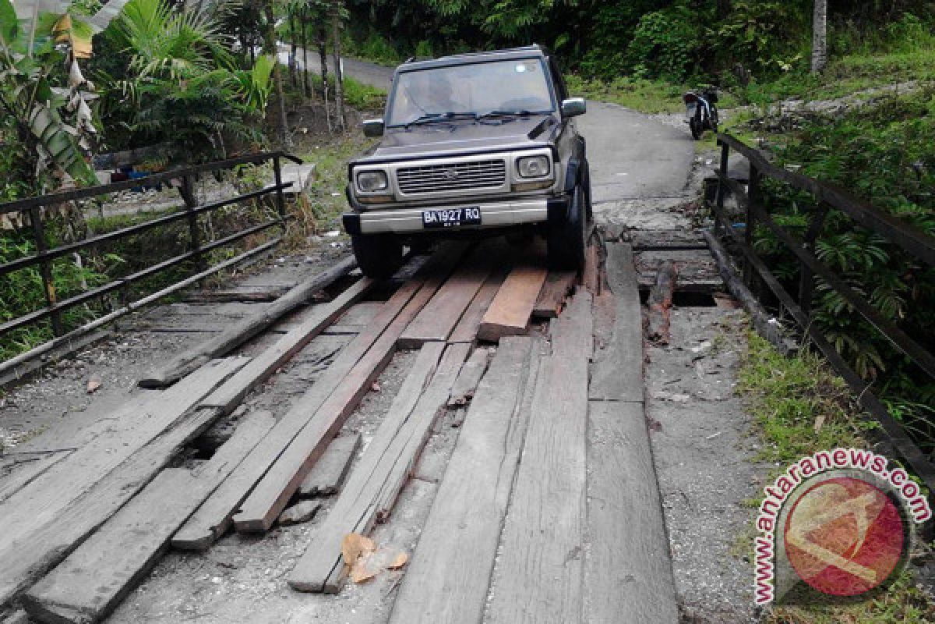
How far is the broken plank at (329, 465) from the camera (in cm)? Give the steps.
Endpoints: (356, 432), (312, 497)
True span ≈ 37.3 cm
Apparent span = √((356 - 312)² + (497 - 432)²) = 78 px
Focal length ≈ 780 px
Distance = focal length · true span / apparent span = 780 · 37.3 / 78 = 373.0 cm
